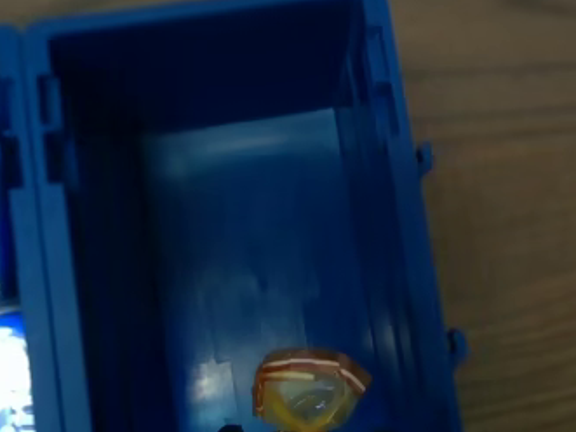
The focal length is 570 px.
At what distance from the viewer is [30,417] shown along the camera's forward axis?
0.176 metres

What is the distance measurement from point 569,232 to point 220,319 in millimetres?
150

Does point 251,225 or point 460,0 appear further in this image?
point 460,0

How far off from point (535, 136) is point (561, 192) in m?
0.026

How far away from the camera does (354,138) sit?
19.8cm

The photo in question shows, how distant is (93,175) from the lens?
0.174m

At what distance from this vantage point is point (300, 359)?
9.4 cm

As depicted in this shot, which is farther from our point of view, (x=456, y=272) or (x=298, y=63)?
(x=456, y=272)

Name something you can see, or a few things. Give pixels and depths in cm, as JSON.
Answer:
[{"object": "gold-wrapped candy", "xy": [308, 398], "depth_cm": 9.1}]

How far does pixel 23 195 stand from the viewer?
0.149m

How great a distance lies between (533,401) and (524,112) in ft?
0.400

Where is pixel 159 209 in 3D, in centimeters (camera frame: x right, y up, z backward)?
(-5.1, 0.2, -22.8)

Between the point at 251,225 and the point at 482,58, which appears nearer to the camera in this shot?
the point at 251,225

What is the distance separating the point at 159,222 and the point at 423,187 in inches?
4.29

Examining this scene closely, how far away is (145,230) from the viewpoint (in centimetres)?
21.9

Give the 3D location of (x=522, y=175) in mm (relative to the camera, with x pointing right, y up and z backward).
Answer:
(100, 17, -239)

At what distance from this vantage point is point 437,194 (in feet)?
0.779

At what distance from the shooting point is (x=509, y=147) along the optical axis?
0.241m
